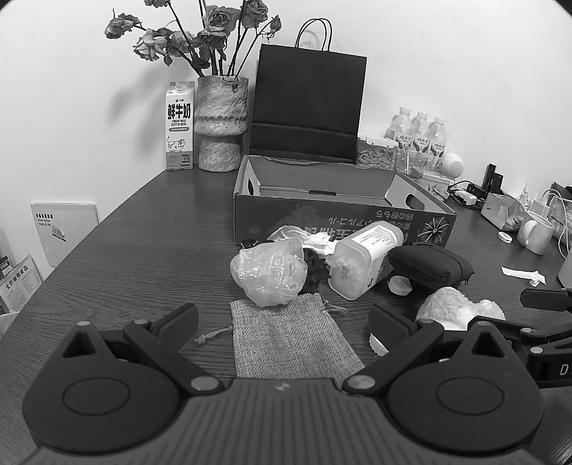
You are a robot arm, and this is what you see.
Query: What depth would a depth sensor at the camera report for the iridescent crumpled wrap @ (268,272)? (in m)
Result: 0.217
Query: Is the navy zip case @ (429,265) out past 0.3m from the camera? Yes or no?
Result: No
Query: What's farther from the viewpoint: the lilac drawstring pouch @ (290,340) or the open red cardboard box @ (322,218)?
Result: open red cardboard box
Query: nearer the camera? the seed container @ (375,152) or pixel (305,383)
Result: pixel (305,383)
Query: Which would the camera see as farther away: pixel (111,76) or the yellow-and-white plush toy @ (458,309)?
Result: pixel (111,76)
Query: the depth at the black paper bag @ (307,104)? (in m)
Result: 0.571
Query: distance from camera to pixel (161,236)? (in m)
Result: 0.356
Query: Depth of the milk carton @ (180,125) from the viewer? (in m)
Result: 0.596
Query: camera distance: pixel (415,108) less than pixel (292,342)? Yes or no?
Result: No
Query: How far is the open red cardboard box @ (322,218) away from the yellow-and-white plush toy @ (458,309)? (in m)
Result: 0.199
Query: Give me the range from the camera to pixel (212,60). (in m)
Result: 0.499
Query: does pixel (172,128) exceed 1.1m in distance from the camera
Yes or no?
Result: No
